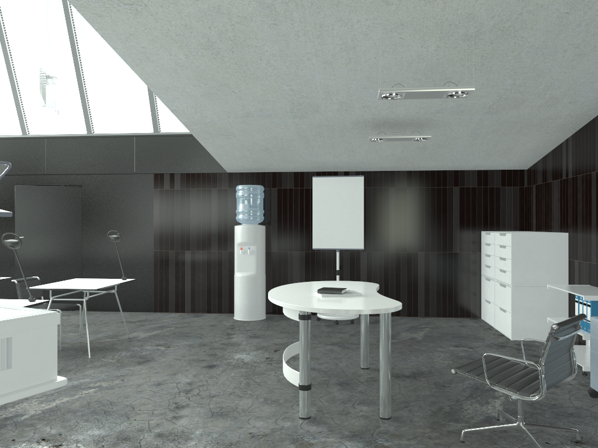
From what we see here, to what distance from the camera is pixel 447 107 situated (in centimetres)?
476

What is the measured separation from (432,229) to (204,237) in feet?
10.3

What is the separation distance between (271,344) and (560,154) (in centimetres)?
380

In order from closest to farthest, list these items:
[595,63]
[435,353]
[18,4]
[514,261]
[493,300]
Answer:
1. [595,63]
2. [435,353]
3. [514,261]
4. [493,300]
5. [18,4]

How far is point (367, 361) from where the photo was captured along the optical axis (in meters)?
4.50

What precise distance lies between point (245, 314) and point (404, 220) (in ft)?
8.09

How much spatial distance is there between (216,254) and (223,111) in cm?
279

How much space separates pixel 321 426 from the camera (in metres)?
3.25

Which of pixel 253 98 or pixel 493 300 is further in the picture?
pixel 493 300

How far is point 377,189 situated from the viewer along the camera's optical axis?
277 inches

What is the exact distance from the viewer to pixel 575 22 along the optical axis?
11.0 feet

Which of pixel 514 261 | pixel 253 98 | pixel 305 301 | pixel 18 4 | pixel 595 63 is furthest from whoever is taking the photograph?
pixel 18 4

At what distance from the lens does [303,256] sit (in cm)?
713

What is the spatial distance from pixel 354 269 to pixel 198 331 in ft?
7.45

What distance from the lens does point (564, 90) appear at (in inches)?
171

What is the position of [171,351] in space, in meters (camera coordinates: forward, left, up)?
(5.13, 1.26, -1.26)

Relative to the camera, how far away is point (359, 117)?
5.06m

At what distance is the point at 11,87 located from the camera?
7328 mm

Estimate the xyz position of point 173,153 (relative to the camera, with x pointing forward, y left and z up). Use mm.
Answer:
(7327, 1772, 1004)

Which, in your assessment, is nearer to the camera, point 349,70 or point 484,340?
point 349,70

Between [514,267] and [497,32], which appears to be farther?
[514,267]

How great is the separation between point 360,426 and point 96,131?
598cm

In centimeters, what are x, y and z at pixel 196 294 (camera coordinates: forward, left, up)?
(729, 144, -99)
